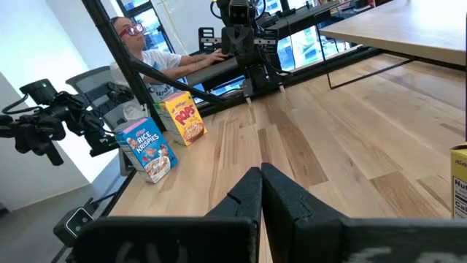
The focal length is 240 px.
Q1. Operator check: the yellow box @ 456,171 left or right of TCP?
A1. I'm going with right.

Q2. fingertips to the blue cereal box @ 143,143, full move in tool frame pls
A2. Move 204mm to the left, 136mm down and 346mm forward.

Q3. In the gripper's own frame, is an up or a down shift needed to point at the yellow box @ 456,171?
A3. In the gripper frame, the vertical direction toward the yellow box @ 456,171 is down.

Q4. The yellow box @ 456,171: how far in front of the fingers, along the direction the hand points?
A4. Looks like 36mm.

